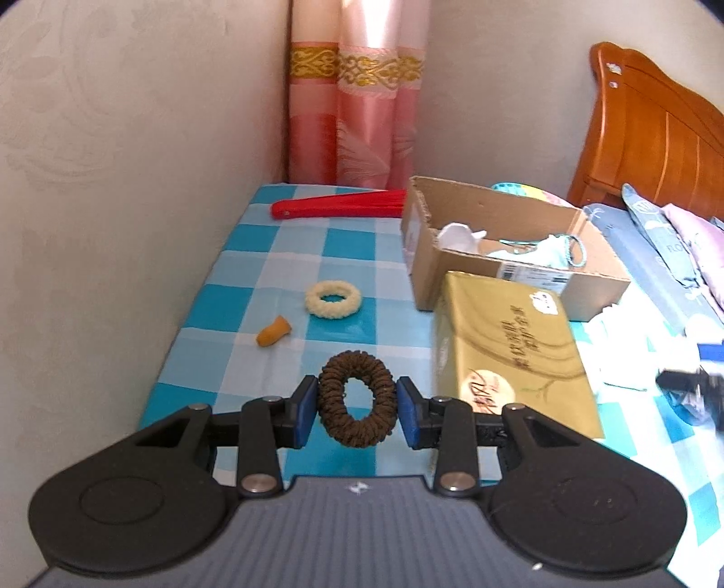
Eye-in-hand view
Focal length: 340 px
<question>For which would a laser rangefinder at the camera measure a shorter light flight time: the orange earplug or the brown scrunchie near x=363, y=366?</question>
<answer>the brown scrunchie</answer>
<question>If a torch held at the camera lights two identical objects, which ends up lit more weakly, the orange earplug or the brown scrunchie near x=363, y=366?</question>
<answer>the orange earplug</answer>
